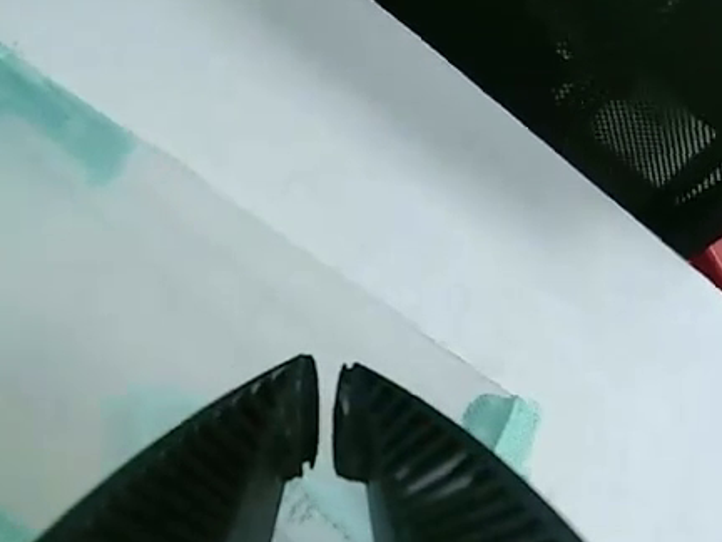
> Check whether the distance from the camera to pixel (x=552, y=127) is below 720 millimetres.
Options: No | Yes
Yes
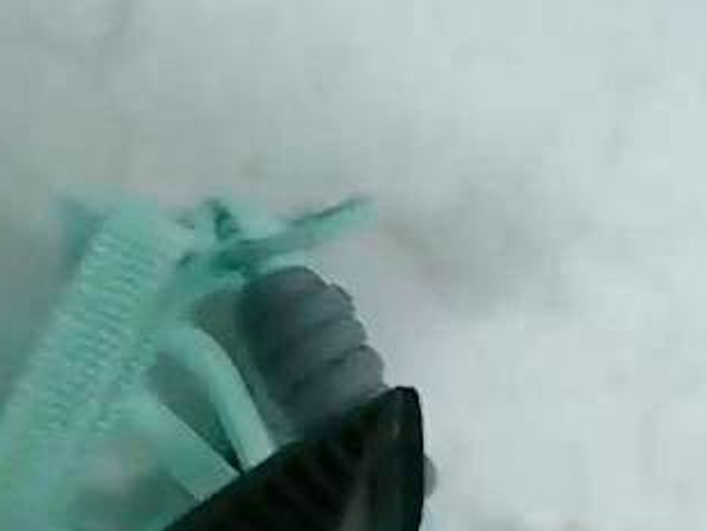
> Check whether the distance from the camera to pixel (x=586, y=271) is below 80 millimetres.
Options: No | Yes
No
